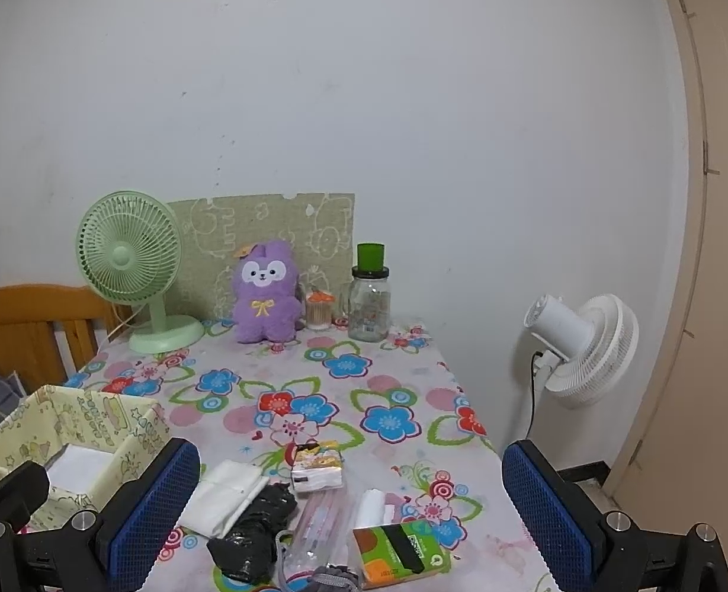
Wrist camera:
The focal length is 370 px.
Need to know the nearer one: point (x=135, y=282) or the tissue pack near (x=317, y=468). Answer in JSON.

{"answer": "tissue pack near (x=317, y=468)"}

What is the distance between the camera and the white floor fan near (x=587, y=347)? Give it in metres. Answer in JSON.

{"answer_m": 0.699}

Looking at this photo, is the yellow cartoon-print fabric box near (x=74, y=447) or the toothpick holder near (x=318, y=311) farther from where the picture was taken? Answer in JSON.

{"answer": "toothpick holder"}

The black crumpled bag near (x=252, y=531) — depth? Give it in metres. Answer in JSON.

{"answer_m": 0.253}

depth of the green desk fan near (x=133, y=269)
Give it in metres. Answer in JSON.

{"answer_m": 0.548}

How far away from the viewer does the green-orange packet near (x=400, y=547) sit? Give it in metres. Answer in JSON.

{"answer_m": 0.242}

How far into the scene is the folded white cloth near (x=228, y=495), counting from the camera? Give it in metres. Answer in JSON.

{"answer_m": 0.280}

